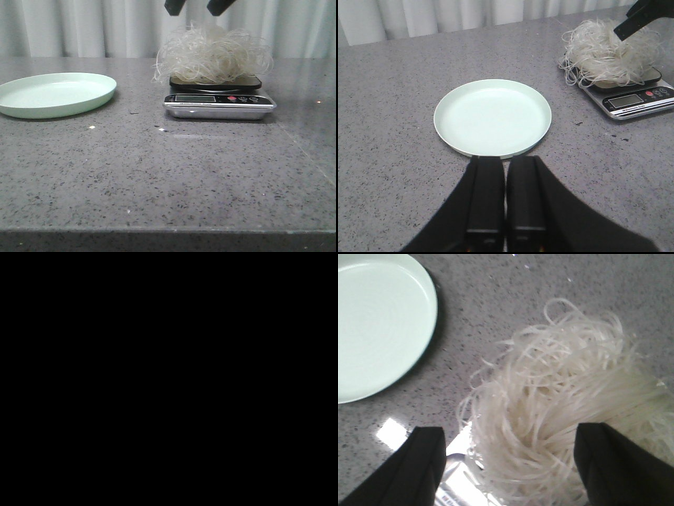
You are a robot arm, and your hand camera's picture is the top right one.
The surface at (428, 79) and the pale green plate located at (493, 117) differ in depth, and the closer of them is the pale green plate located at (493, 117).
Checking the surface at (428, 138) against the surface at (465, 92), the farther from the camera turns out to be the surface at (465, 92).
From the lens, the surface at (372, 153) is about 37 centimetres away.
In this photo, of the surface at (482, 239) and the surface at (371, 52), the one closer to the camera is the surface at (482, 239).
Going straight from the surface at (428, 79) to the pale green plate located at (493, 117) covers 18 centimetres.
